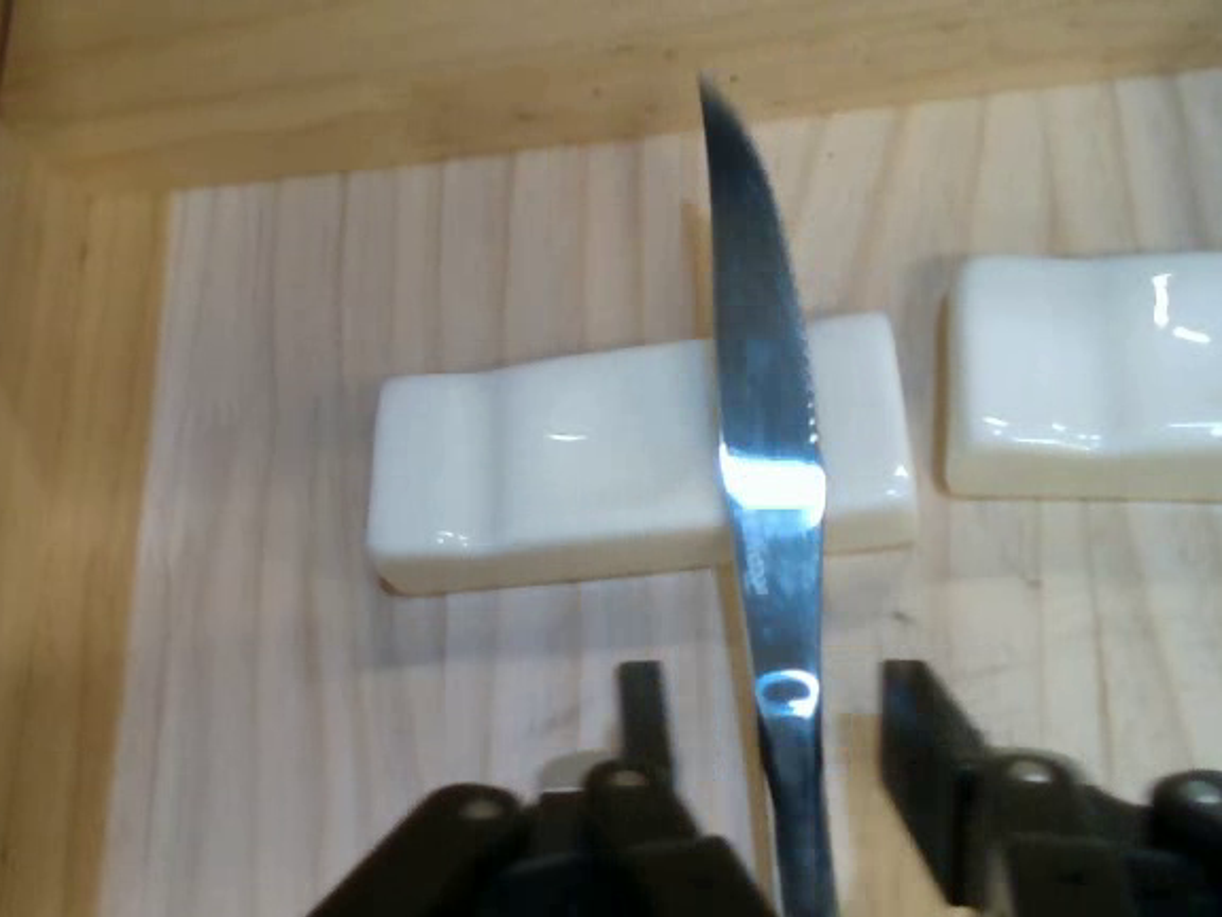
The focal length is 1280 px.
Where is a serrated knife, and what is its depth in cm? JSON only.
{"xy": [766, 451], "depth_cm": 23.4}
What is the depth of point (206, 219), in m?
0.30
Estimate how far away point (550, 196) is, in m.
0.28
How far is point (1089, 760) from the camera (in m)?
0.23
